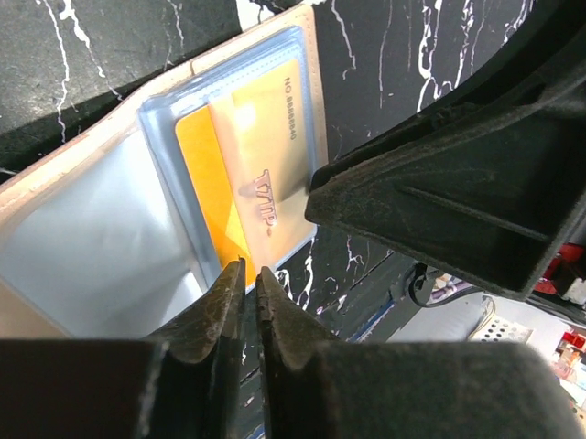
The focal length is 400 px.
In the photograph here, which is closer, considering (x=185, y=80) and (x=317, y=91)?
(x=185, y=80)

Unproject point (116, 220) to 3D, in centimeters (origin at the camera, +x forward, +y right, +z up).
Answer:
(11.9, -5.5, 0.0)

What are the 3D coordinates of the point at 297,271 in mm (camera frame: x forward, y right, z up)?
(227, 2, -29)

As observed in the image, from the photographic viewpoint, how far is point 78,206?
0.109 meters

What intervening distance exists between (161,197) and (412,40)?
172 millimetres

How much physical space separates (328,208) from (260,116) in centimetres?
4.3

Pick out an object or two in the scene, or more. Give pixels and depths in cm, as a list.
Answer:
- orange-gold credit card (263, 169): 14.5 cm

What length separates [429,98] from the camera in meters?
0.270

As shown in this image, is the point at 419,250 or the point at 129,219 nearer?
the point at 129,219

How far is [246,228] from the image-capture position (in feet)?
0.489

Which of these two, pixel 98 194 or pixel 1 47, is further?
pixel 98 194

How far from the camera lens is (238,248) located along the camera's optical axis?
0.491 feet

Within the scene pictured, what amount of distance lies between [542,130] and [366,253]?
17.5 centimetres

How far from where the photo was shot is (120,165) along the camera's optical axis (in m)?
0.115

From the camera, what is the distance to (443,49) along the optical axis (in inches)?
10.14

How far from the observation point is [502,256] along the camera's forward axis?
0.143 metres

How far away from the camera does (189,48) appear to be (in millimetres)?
124

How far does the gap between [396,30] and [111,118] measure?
15.9 cm
